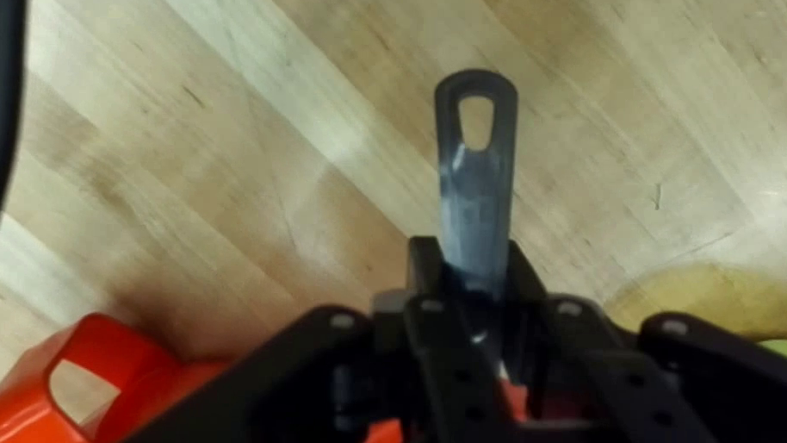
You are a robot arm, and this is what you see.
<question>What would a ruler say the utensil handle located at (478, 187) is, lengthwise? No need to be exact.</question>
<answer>5cm.</answer>
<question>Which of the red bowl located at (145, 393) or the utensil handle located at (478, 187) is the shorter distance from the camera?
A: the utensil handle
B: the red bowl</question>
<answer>A</answer>
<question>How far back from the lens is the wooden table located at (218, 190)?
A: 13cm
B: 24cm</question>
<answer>B</answer>
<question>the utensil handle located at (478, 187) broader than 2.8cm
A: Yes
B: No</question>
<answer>B</answer>
